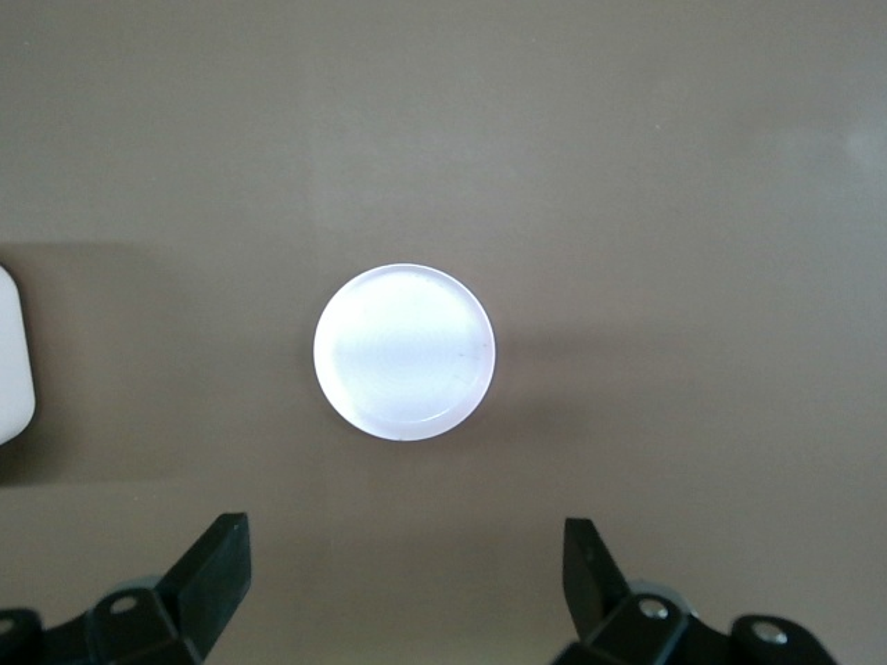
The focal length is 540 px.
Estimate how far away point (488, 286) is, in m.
0.56
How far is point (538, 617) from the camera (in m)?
0.62
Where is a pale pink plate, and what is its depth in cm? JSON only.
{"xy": [404, 352], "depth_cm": 56.4}
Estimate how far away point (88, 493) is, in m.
0.59
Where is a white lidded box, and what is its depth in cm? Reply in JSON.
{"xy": [11, 353], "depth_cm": 52.3}
